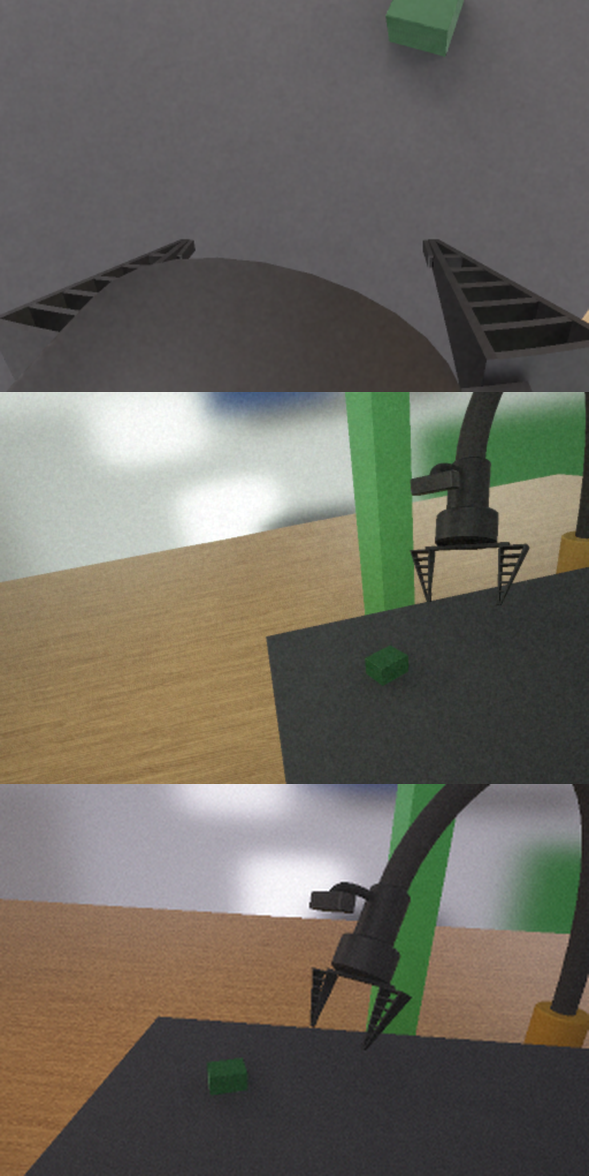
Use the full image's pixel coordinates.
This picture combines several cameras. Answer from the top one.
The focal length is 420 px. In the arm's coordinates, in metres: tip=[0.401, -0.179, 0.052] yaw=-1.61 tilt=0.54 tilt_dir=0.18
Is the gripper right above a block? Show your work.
Block: at (427, 4)
Where the gripper would land: (332, 254)
Gap right in the picture ≈ 0.055 m
Gap up in the picture ≈ 0.124 m
Picture right, in the arm's axes = (cos(yaw), sin(yaw)) = (cos(-1.61), sin(-1.61)) = (-0.039, -0.999)
Picture up, in the arm's axes = (-sin(yaw), cos(yaw)) = (0.999, -0.039)
Move = gap right × picture right + gap up × picture up = 0.055 × (-0.039, -0.999) + 0.124 × (0.999, -0.039) = (0.122, -0.060) m
Goal = tip + move = (0.401, -0.179) + (0.122, -0.060) = (0.523, -0.239) m
Length of the move = √(0.122² + (-0.060)²) = 0.136 m
Lined up (within 0.02 m)? 0.136 ≥ 0.02, so no
